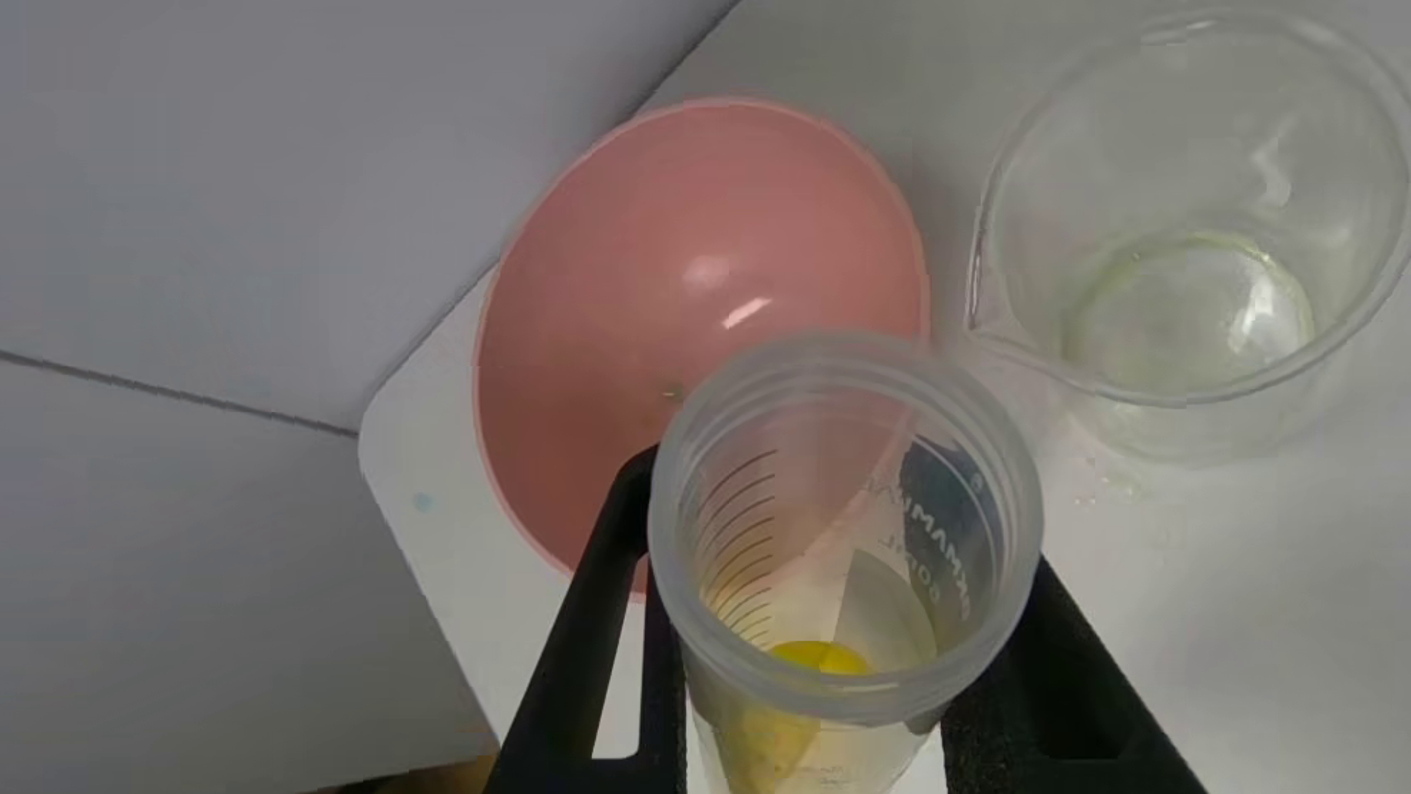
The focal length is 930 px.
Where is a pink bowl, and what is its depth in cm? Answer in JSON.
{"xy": [719, 238], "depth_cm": 32.0}
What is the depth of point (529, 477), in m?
0.30
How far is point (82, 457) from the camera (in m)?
0.36
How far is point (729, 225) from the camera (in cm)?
31.4
